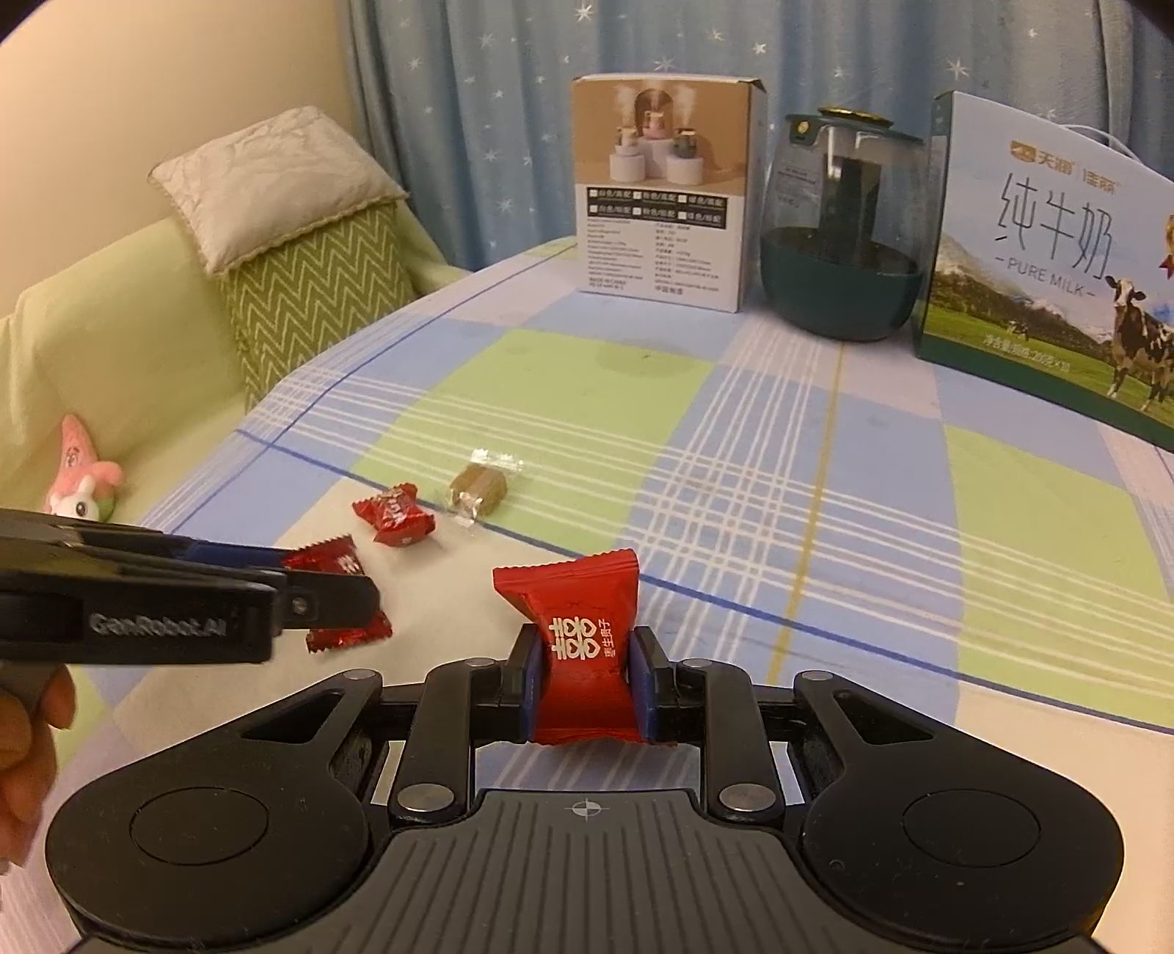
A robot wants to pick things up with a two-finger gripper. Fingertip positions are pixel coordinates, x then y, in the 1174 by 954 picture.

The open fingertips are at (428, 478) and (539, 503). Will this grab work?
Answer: Yes

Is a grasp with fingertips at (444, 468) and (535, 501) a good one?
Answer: Yes

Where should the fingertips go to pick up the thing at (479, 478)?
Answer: [[442, 481], [515, 507]]

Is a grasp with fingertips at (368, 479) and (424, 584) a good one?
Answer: Yes

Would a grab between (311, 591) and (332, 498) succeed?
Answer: No

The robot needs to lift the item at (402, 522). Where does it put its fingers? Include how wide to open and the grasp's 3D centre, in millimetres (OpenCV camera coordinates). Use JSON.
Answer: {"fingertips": [[352, 554], [432, 500]], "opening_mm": 45, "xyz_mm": [-84, 8, 232]}

